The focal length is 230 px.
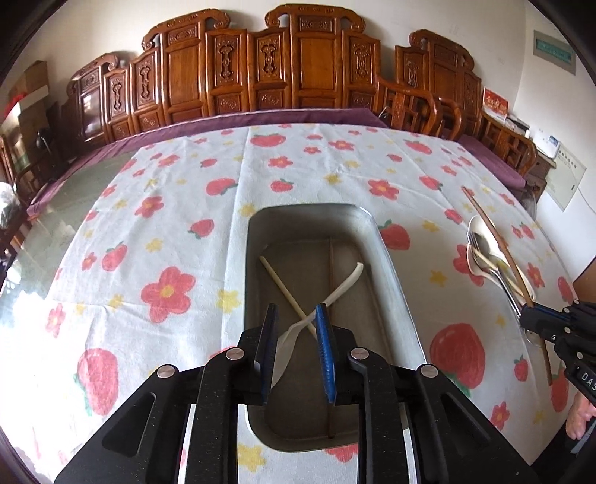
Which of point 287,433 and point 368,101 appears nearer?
point 287,433

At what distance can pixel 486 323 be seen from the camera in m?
0.194

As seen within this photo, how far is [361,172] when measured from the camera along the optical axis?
376mm

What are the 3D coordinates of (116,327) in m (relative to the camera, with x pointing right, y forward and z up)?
(-0.201, 0.186, -0.082)

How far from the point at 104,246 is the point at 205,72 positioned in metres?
1.104

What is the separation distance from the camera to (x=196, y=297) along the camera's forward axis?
0.714 ft

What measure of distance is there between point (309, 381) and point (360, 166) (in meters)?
0.364

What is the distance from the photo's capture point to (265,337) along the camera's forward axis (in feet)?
0.299

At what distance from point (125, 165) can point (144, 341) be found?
0.499 metres

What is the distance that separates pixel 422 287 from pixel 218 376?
0.234 meters

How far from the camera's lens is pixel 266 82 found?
3.016ft

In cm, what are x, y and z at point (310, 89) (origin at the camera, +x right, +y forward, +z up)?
(6.8, 96.1, 84.5)

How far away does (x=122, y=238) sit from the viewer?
0.271 m

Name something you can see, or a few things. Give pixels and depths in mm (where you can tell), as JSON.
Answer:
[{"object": "dark chopstick", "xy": [331, 268], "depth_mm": 243}, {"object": "grey metal tray", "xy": [253, 260]}, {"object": "white spoon", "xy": [335, 293], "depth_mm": 219}, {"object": "pale chopstick", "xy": [276, 278], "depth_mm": 230}]

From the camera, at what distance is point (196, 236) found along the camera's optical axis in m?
0.273

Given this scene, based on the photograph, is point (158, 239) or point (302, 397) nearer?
point (302, 397)

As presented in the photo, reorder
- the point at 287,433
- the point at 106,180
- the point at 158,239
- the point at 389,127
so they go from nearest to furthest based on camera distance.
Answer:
the point at 287,433
the point at 158,239
the point at 106,180
the point at 389,127

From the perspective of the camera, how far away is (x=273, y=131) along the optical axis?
497 mm
